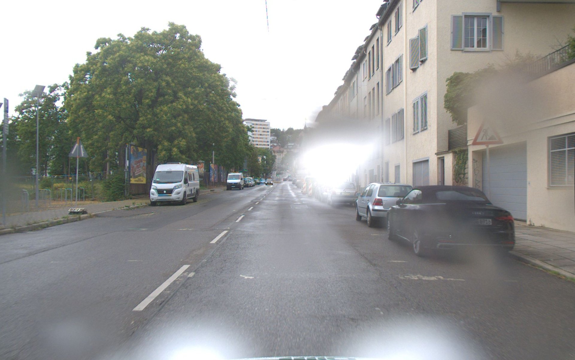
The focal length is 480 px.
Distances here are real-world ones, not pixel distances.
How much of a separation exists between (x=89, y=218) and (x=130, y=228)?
5.09m

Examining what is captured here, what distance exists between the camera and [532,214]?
14.7 meters

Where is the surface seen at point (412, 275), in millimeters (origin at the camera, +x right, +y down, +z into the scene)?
(1957, 1532, 7888)

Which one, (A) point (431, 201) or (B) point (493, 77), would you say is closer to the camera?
(A) point (431, 201)

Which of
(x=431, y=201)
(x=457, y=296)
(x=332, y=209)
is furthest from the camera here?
(x=332, y=209)

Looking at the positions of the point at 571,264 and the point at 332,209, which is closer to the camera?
the point at 571,264

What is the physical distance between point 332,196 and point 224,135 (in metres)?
13.6

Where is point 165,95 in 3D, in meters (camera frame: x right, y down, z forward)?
(-10.89, -6.65, 41.64)

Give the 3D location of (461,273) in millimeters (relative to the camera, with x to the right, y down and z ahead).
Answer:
(2848, 1543, 8106)

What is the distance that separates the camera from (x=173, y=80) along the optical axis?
34993 millimetres

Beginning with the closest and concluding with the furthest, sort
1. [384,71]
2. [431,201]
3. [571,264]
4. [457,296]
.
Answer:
[457,296]
[571,264]
[431,201]
[384,71]

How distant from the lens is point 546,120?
13964 mm

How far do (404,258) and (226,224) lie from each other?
7778mm

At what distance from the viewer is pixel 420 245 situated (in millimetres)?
9925

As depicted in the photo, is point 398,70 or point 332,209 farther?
point 398,70

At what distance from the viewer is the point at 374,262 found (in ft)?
29.5

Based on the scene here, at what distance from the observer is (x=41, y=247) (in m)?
11.3

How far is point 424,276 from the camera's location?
304 inches

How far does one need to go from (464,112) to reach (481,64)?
5035 millimetres

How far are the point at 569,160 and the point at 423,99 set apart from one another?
12392 millimetres

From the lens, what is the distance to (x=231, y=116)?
39.6 m

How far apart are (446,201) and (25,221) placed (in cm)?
1410

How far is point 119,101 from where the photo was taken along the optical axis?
36.9 metres
